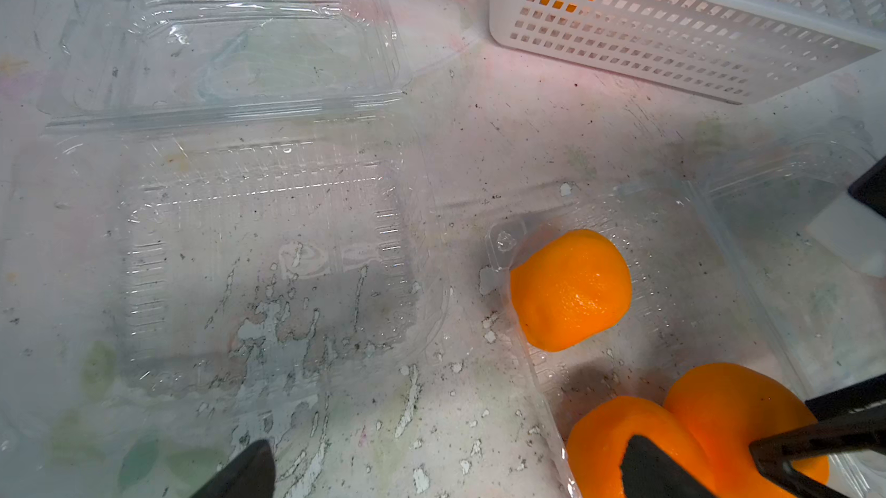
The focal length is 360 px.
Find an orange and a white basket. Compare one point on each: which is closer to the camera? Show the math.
Orange: pixel (571, 291), depth: about 19.6 cm
White basket: pixel (589, 7), depth: about 27.3 cm
Depths: 19.6 < 27.3
Answer: orange
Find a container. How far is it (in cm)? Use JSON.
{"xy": [744, 293], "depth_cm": 29.0}
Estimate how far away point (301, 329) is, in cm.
22.6
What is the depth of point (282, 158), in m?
0.26
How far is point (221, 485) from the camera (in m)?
0.08
